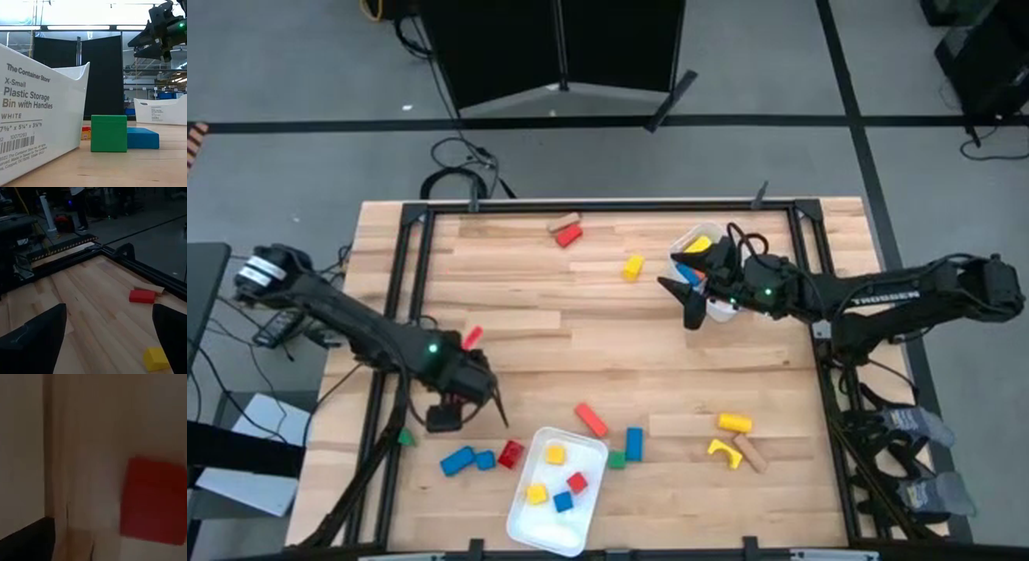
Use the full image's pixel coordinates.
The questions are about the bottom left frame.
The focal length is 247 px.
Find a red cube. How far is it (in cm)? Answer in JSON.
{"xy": [160, 500], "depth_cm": 11.1}
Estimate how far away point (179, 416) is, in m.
0.120
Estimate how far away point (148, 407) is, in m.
0.118
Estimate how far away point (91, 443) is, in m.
0.127
